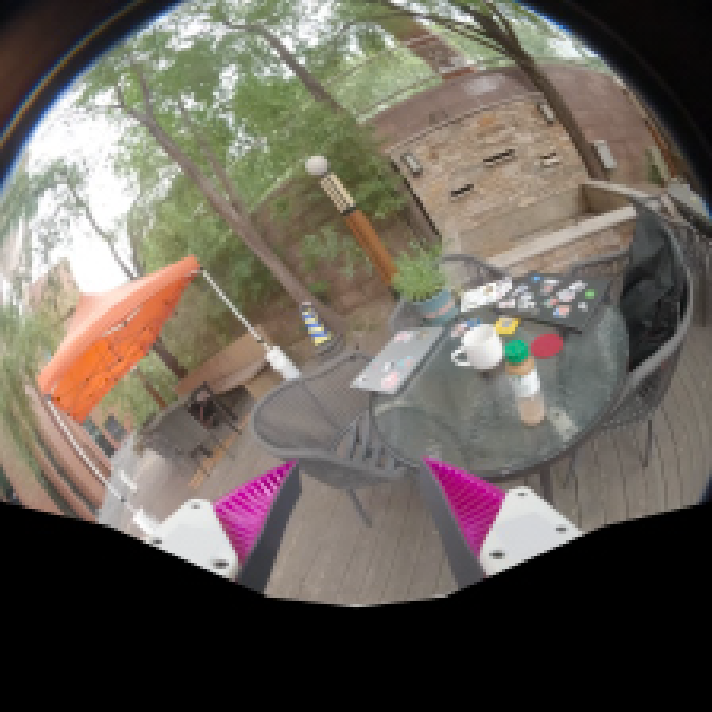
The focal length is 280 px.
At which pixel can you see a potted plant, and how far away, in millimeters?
(417, 278), 906 millimeters

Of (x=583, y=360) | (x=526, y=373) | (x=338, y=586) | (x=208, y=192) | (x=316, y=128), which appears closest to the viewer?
(x=526, y=373)

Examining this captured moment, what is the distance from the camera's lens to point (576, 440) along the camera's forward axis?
339mm

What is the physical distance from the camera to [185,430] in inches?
97.57

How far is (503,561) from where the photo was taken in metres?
0.074

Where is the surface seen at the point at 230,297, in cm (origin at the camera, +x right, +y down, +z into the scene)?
(-193.8, -88.6, 394.5)

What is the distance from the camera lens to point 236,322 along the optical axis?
170.48 inches

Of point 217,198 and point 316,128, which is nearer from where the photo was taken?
point 316,128

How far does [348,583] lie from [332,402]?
2.984 feet

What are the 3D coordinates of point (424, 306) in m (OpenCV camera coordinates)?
(0.236, -0.164, 0.931)

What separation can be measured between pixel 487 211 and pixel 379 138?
1.598m

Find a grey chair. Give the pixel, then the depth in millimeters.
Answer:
(332, 437), 1292 millimeters

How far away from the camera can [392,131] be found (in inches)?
106.34

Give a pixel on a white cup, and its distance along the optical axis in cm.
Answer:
(478,348), 59.5 cm

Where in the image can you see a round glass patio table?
(414, 389)

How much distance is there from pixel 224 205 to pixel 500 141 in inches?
139.72

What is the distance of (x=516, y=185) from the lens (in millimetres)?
2528

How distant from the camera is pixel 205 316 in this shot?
4.434 metres

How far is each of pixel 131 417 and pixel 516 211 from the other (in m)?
10.297

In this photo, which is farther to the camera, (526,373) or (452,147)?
(452,147)

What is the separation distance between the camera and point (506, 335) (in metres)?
0.680

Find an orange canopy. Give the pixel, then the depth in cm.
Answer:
(119, 332), 245.1 cm

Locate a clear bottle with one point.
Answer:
[522,389]
